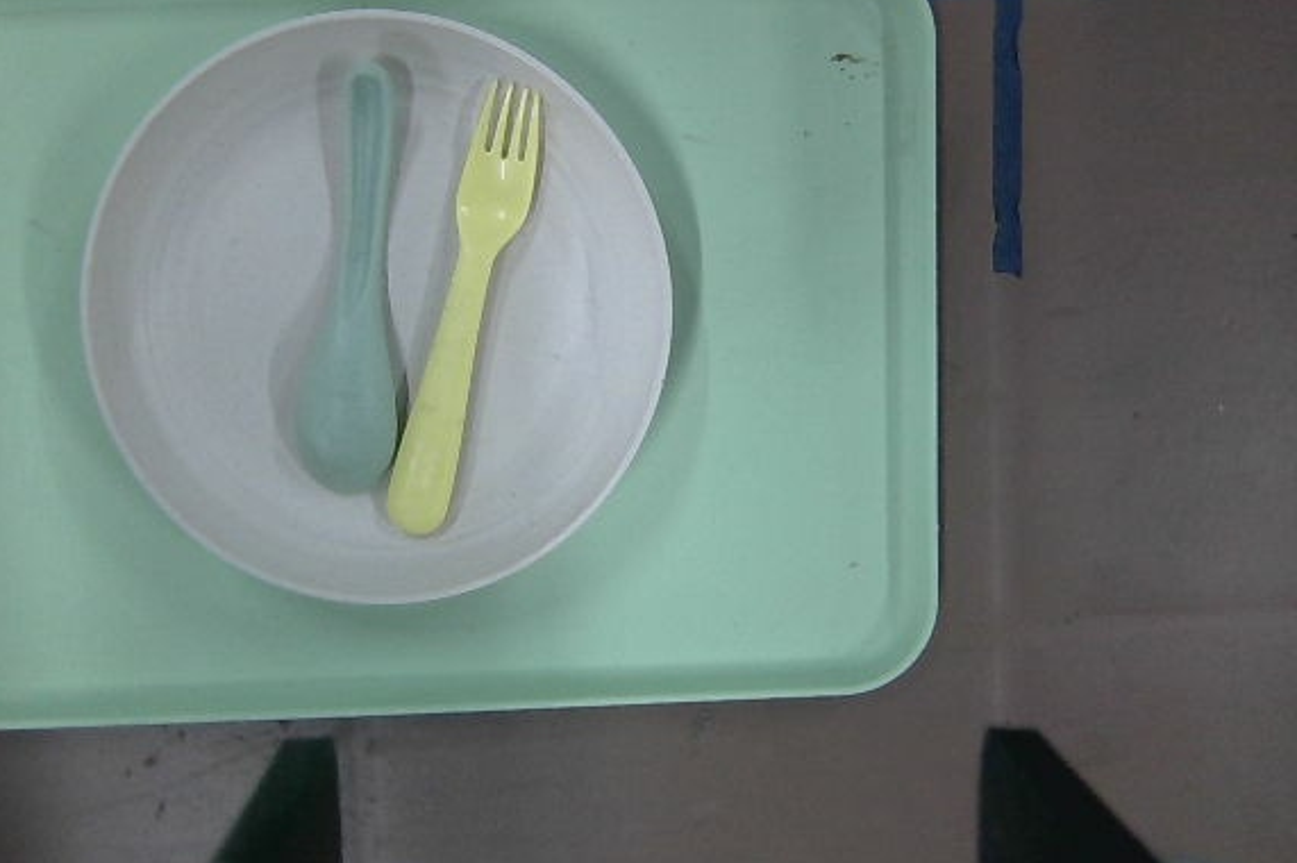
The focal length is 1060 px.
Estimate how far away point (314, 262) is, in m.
0.371
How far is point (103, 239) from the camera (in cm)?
34.8
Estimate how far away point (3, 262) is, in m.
0.372
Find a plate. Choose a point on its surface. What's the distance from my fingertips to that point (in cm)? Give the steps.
Where the fingertips would meet: at (652, 759), depth ≈ 16.0 cm
Plate: at (210, 253), depth ≈ 36.9 cm
Forward = object depth − fingertip depth = 36.9 − 16.0 = 20.9 cm
Right of the fingertips ≈ -13.9 cm
Down from the fingertips ≈ -10.2 cm
Total distance = √(forward² + right² + down²) = √(20.9² + (-13.9)² + (-10.2)²) = 27.1 cm
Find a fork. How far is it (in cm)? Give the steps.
Position in the image: (496, 185)
Edge pixels: (411, 531), (522, 86)
Span in pixels = √((522 − 411)² + (531 − 86)²) = 459 px
Physical span ≈ 15.9 cm
Depth = focal length × physical span / span in pixels = 1060 × 15.9 / 459 = 36.7 cm
